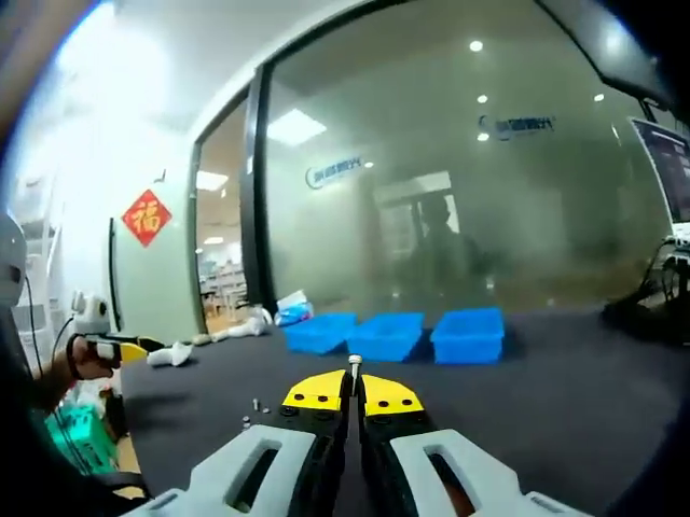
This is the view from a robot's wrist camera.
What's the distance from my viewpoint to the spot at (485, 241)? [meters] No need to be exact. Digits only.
0.54
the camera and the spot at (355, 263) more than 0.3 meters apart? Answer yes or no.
Yes.
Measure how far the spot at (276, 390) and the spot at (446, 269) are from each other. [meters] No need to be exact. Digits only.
0.51
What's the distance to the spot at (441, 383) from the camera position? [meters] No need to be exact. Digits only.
0.27
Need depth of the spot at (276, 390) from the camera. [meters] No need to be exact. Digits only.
0.31
